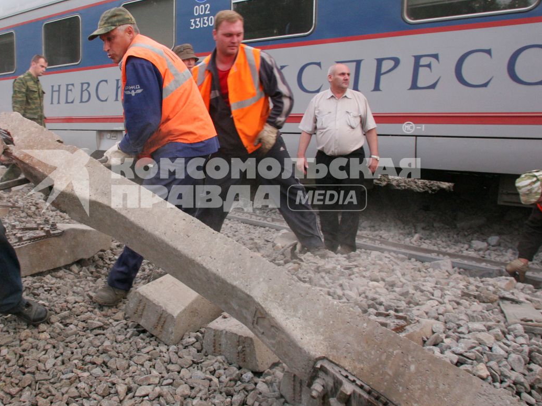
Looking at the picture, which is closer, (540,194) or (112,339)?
(112,339)

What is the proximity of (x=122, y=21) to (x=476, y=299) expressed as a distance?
9.70 ft

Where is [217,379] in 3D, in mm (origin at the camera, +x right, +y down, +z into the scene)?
(-277, 881, 2361)

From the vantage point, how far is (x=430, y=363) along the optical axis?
1819 mm

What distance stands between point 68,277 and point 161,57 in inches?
71.2

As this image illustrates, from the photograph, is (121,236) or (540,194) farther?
(540,194)

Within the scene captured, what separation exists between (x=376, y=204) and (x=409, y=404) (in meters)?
5.06

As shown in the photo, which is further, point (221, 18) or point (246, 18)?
point (246, 18)

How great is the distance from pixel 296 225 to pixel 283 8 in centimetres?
265

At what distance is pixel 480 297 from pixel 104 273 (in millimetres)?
2720

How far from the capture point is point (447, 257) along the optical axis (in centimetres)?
466

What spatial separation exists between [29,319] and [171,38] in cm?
445

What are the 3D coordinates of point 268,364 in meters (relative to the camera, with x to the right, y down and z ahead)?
(-0.02, 0.82, 2.42)

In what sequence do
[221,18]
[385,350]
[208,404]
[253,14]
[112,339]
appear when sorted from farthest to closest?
[253,14] → [221,18] → [112,339] → [208,404] → [385,350]

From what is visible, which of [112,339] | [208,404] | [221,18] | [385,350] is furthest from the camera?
[221,18]

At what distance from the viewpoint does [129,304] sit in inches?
110

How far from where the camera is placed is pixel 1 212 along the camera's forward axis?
4.69 metres

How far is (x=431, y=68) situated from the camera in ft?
15.1

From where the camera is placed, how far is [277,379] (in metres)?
2.33

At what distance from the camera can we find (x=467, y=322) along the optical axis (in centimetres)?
276

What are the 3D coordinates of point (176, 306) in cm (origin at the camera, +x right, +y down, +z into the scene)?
(-55, 59, 266)

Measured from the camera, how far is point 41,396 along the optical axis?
2.19m

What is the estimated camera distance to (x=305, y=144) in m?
4.80
